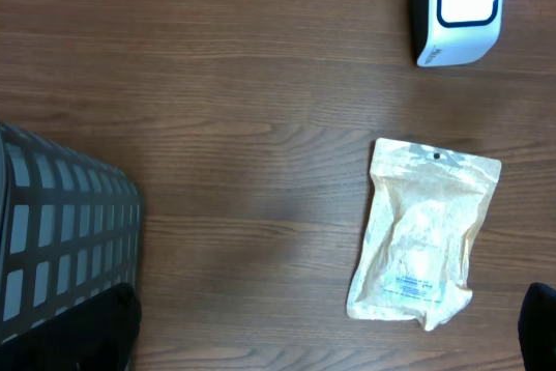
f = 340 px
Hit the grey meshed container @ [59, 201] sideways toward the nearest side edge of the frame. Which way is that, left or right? left
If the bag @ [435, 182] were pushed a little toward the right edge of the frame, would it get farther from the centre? yes
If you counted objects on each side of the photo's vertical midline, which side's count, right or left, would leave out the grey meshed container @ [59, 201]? right
